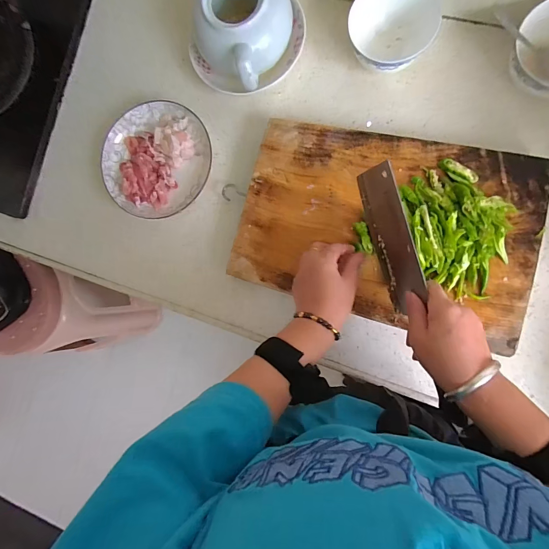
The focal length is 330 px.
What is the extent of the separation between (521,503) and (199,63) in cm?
60.1

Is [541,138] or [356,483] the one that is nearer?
[356,483]

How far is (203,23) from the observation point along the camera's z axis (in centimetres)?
42.7

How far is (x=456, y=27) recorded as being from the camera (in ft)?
1.499

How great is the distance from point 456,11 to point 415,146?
0.642 feet

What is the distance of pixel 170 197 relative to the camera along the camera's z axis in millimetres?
511

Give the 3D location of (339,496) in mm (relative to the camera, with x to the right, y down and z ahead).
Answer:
(36, 122, 179)

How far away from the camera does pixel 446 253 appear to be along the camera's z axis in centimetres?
40.1

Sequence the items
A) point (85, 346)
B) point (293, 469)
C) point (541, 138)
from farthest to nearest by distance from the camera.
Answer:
point (85, 346) → point (541, 138) → point (293, 469)

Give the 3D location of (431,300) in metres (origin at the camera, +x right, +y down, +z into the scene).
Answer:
(0.161, 0.026, 0.334)

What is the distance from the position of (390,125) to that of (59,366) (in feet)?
5.987

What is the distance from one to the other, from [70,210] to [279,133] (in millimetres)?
384

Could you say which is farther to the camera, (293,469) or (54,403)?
(54,403)

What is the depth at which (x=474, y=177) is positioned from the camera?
1.365ft

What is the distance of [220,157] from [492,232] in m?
0.388

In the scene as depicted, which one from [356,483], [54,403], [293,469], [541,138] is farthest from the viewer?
[54,403]

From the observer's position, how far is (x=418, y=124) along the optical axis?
471 millimetres

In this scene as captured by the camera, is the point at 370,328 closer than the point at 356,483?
No

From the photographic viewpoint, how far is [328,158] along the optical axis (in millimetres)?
450

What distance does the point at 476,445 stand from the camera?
339mm

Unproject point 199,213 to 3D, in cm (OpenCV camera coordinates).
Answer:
(-12.0, -9.7, 52.1)

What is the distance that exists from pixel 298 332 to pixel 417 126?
1.153 feet

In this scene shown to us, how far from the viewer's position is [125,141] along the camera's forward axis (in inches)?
20.23
